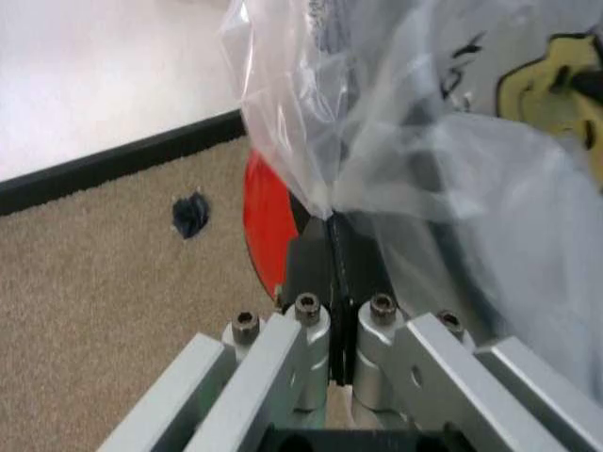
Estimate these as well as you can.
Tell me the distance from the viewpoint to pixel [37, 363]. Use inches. Pixel [37, 363] sits 15.5 inches from the camera.
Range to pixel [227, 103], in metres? Pixel [227, 103] lies at roughly 0.498 metres from the camera.
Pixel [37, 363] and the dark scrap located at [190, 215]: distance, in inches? The real-world distance between pixel [37, 363] and the dark scrap located at [190, 215] is approximately 9.5 inches.
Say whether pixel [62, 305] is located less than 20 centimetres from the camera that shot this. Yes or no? No
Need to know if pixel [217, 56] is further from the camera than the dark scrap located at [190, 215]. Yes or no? No
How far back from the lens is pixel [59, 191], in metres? The z-distance from the camera to pixel [59, 191] is 0.457 metres.
